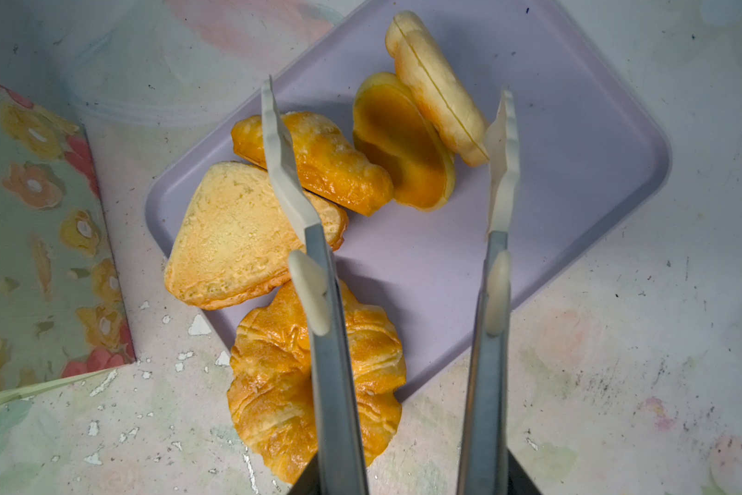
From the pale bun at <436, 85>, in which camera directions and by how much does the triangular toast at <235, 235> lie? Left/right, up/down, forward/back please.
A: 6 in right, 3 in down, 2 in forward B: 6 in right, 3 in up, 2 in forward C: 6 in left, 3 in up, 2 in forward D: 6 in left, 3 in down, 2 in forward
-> D
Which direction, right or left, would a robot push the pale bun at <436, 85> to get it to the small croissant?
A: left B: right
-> A
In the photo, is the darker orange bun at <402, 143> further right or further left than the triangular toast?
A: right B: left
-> A
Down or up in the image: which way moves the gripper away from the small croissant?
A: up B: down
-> B
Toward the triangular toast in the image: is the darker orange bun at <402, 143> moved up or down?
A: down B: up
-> A
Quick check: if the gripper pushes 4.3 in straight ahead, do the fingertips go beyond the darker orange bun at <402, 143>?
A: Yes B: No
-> B
